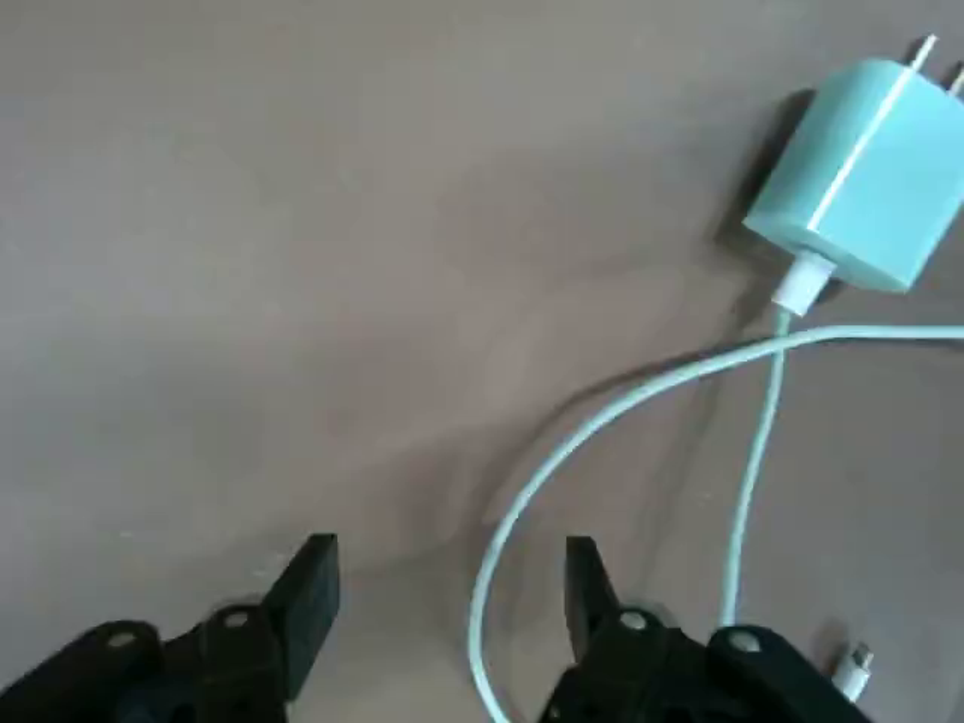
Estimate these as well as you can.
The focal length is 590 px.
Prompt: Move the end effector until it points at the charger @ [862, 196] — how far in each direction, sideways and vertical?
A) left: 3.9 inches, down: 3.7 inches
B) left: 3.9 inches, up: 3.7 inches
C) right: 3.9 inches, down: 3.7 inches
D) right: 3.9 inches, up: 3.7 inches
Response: D

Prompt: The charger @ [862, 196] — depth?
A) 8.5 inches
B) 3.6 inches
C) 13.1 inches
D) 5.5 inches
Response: D

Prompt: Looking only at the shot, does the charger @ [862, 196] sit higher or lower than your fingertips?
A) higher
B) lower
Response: A

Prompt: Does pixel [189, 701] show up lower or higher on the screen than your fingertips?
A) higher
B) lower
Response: B

